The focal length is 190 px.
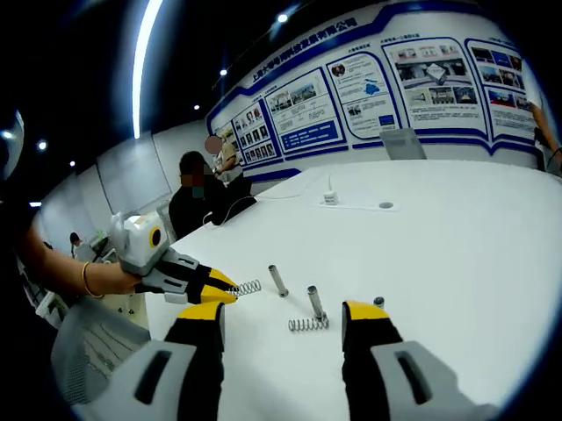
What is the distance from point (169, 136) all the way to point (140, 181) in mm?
1359

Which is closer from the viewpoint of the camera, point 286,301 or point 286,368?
point 286,368

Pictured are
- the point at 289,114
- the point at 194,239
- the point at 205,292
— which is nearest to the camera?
the point at 205,292

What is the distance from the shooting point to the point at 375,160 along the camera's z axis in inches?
79.27

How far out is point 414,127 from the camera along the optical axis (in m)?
1.44

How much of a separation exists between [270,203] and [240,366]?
25.73 inches

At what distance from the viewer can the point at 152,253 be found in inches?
7.59

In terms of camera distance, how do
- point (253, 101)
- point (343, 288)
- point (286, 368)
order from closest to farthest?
point (286, 368), point (343, 288), point (253, 101)

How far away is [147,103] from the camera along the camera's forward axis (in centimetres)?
242.5

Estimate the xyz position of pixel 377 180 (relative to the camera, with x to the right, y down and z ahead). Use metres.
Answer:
(0.362, -0.144, 0.647)

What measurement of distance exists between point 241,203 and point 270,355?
2.279 ft

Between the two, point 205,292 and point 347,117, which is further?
point 347,117

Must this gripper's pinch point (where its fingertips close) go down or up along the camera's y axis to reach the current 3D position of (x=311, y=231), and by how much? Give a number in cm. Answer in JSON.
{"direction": "up", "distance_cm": 2.7}

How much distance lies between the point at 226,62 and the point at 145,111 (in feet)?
6.92

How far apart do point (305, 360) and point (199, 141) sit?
206.58 inches

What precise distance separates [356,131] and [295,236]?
2.08 m

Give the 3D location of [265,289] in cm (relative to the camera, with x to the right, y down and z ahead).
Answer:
(-3.3, 12.7, 30.4)

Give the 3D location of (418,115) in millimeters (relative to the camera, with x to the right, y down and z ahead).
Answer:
(1403, -1066, 1331)

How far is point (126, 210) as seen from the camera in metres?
3.18

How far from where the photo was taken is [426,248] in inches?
9.82

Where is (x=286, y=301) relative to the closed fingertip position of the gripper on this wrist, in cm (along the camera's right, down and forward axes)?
(0.0, 6.9, 14.1)

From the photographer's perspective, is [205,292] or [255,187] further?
[255,187]

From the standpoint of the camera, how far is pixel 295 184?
949 mm

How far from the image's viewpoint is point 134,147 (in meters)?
3.16

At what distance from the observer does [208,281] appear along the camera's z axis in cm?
23.3

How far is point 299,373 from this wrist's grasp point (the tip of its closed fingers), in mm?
115

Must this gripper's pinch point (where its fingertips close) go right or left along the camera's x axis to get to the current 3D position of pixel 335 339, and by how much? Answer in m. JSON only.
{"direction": "right", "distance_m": 0.057}
